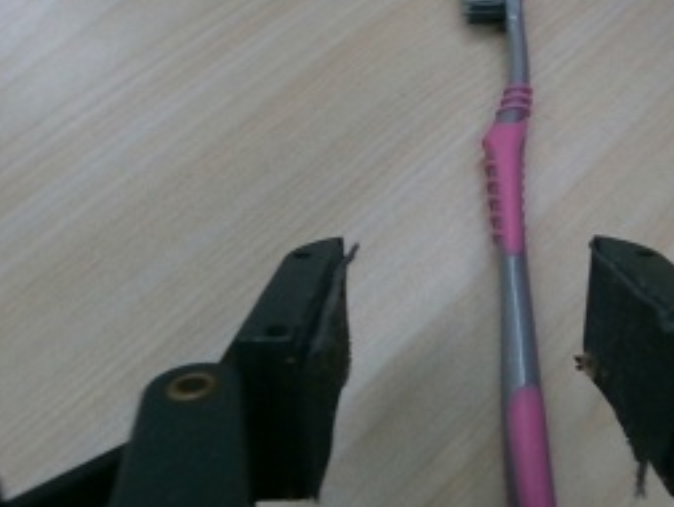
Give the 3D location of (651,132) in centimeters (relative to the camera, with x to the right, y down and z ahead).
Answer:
(8.6, -3.3, 14.7)

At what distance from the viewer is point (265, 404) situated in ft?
0.249

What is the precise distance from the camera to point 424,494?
12.4 centimetres

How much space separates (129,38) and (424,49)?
0.091m

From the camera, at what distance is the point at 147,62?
0.183 m

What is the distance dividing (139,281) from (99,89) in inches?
2.54

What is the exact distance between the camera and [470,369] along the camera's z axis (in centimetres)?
13.2

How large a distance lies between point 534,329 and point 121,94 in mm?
135

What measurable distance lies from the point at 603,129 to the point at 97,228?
13.9 cm

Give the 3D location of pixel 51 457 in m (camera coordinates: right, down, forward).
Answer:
(-0.063, 0.046, 0.141)

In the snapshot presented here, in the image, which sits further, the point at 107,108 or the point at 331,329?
the point at 107,108

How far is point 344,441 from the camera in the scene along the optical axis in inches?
5.17

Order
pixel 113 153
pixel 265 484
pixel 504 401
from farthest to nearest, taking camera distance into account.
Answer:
1. pixel 113 153
2. pixel 504 401
3. pixel 265 484

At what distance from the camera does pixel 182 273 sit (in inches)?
6.05

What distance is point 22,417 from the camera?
0.479 ft

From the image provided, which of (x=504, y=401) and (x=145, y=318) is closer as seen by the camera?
(x=504, y=401)

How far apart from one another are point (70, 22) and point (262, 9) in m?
0.061

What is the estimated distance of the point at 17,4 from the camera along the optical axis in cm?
20.0

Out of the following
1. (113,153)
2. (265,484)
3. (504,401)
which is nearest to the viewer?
(265,484)

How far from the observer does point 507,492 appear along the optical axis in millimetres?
121

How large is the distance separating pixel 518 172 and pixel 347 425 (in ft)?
0.242

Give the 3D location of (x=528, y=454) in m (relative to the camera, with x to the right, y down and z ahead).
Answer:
(0.040, 0.043, 0.118)
